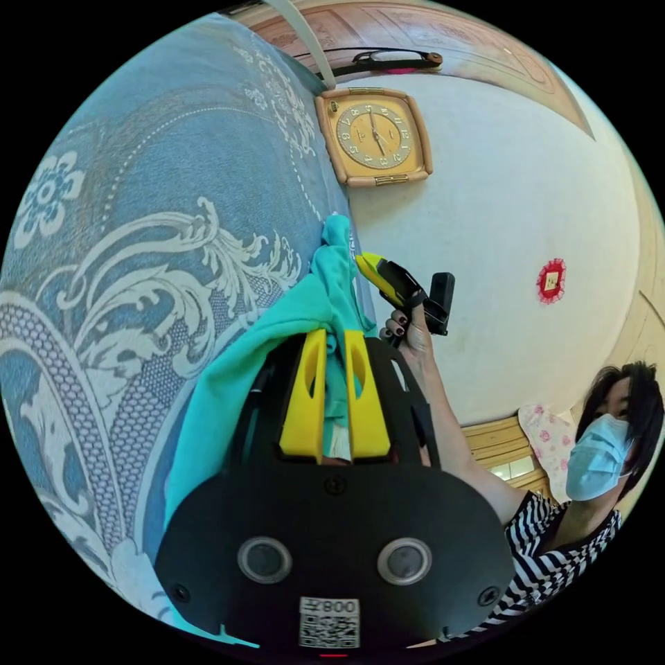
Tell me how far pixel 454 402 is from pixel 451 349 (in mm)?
666

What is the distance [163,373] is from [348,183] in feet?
2.297

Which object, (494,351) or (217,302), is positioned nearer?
(217,302)

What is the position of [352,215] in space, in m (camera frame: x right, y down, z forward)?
(0.073, -0.503, 0.705)

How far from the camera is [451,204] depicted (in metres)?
0.598

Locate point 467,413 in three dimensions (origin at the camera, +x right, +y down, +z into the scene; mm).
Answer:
(1259, 707, 1513)

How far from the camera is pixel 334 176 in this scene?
0.473 m

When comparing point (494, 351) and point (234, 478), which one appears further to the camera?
point (494, 351)

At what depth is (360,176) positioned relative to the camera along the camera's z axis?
0.514 metres

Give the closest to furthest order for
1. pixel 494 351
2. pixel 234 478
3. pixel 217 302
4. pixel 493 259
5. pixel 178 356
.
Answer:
pixel 234 478
pixel 178 356
pixel 217 302
pixel 493 259
pixel 494 351

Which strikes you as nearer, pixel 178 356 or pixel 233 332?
pixel 178 356

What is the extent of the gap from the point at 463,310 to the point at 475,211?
50.2cm

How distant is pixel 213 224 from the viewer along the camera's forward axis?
0.092 m

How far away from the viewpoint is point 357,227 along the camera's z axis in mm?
734

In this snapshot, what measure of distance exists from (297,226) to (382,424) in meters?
0.234

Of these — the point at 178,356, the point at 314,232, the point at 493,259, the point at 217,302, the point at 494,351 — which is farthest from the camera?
the point at 494,351

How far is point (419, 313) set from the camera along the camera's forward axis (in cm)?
27.3

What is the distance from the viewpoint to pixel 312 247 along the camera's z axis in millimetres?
258

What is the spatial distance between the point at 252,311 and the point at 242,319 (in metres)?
0.012

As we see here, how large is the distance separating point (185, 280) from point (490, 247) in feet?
3.460

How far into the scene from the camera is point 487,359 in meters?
1.076

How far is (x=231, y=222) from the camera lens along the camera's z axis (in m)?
0.107

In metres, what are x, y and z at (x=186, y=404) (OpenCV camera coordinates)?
(-0.069, 0.031, 0.071)
